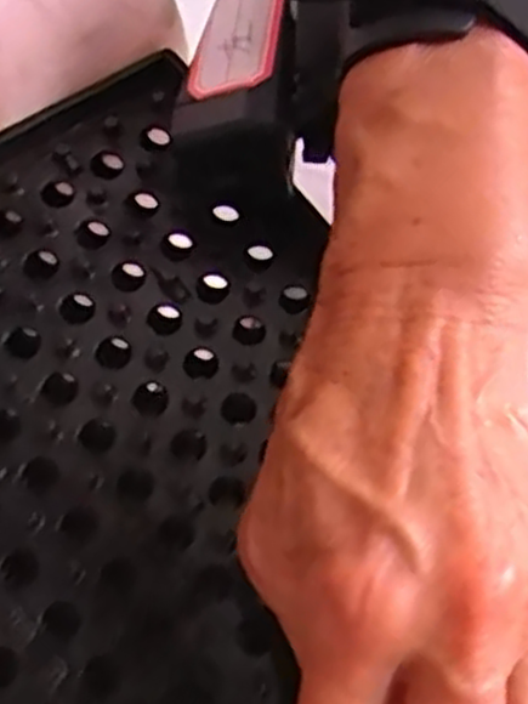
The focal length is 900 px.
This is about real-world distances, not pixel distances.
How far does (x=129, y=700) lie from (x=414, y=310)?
11.2cm

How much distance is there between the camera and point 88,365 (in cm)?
24.5

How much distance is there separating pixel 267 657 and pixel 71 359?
0.299 ft

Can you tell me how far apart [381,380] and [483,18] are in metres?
0.08

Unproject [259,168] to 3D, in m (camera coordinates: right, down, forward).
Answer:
(0.000, -0.052, 0.260)

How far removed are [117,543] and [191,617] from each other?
2.6cm

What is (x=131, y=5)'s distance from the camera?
0.857 feet

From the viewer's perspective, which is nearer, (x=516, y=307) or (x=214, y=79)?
(x=516, y=307)

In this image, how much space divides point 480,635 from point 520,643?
14mm

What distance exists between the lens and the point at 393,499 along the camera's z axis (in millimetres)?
171

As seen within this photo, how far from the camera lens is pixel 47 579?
0.22 meters

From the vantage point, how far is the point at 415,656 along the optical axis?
0.17 meters

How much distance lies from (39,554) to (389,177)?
0.397 feet

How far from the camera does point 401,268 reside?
194 mm

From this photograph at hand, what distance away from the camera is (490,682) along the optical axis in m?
0.16

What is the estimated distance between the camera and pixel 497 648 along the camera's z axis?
16.4 centimetres

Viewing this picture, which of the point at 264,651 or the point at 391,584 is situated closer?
the point at 391,584

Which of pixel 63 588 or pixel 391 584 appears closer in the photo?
pixel 391 584

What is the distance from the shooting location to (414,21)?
0.20m

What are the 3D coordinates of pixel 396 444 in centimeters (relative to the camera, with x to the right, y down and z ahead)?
(2.7, 1.8, 17.7)

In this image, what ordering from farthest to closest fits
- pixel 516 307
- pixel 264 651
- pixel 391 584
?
pixel 264 651
pixel 516 307
pixel 391 584

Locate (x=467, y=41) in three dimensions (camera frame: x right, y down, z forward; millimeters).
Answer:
(46, -70, 201)

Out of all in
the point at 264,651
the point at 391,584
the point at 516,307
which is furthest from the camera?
the point at 264,651
